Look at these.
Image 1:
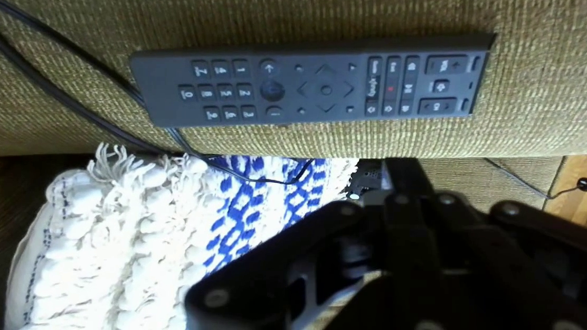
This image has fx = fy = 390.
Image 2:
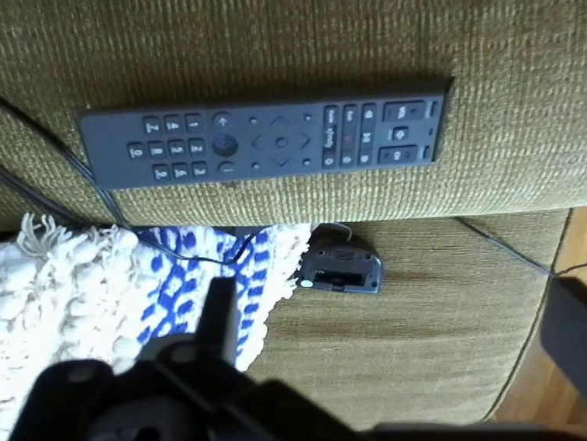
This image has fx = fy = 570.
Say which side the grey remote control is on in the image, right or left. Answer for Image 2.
Left
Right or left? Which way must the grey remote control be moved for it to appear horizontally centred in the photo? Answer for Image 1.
Left
